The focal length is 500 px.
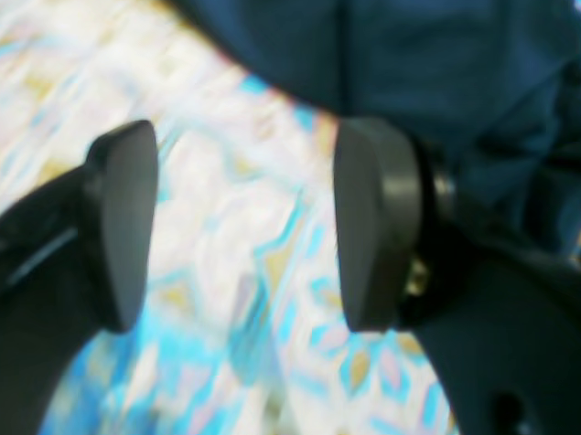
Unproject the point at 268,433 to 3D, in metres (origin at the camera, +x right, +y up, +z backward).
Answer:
(-0.010, -0.089, -0.211)

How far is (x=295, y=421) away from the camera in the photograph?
8.49 inches

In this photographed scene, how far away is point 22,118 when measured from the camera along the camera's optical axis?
0.694 feet

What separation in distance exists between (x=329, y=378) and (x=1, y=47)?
0.212m

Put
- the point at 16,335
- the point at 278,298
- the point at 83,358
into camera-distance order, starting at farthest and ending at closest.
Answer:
the point at 278,298 → the point at 83,358 → the point at 16,335

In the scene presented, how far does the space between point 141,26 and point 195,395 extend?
17.7 centimetres

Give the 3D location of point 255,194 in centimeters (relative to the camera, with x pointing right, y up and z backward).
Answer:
(-1.7, 1.1, -23.7)

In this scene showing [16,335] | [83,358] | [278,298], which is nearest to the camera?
[16,335]

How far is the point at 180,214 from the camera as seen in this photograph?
223mm

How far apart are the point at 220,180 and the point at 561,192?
17.0 cm

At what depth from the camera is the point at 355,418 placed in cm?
22.4

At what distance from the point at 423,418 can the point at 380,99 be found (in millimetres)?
151

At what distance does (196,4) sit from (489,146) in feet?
0.540

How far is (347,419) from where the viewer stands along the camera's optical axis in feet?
0.731

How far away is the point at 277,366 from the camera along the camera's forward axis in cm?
21.9

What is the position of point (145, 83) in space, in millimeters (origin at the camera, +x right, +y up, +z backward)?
(-71, 65, -234)

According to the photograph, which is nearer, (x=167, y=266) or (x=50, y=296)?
(x=50, y=296)

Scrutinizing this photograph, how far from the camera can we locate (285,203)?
9.49 inches

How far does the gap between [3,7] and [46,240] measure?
20.3 centimetres

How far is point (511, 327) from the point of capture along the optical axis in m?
0.073

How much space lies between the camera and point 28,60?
21.9cm

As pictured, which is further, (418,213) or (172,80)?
(172,80)

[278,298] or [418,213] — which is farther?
[278,298]
